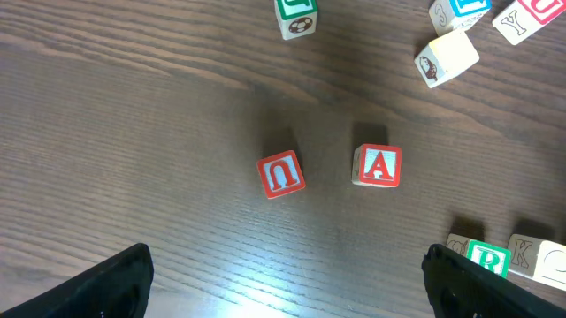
Looking down the gripper's axis, the fingertips are behind the cube at (448, 56) by 6.4 in.
The end effector points straight at the cube at (448, 56) after shifting 5.0 in to the right and 1.8 in up.
